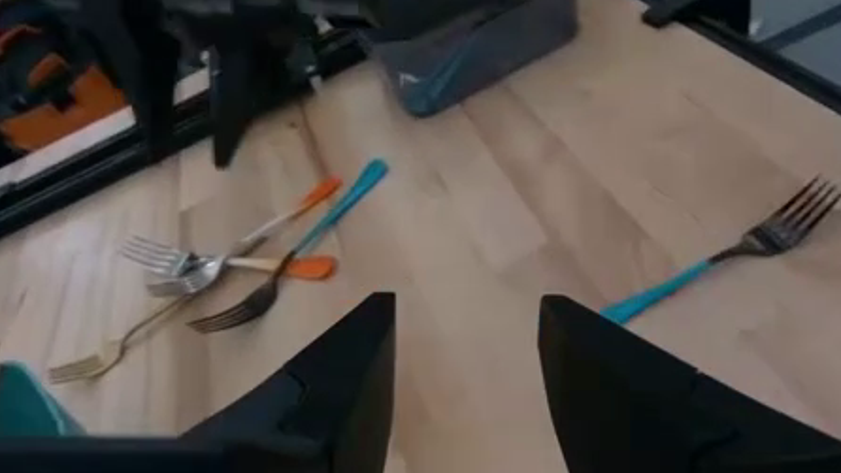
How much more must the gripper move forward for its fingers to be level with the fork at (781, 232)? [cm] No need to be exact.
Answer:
The fork at (781, 232): 22 cm.
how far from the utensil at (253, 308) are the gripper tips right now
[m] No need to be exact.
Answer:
That's about 0.36 m.
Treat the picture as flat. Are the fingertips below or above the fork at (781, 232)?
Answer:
In the picture, the fingertips are below the fork at (781, 232).
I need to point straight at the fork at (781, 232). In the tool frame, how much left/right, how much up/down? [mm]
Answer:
Go 190 mm right and 65 mm down.
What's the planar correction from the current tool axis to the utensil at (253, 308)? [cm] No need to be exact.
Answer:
Move 13 cm left and 15 cm down.
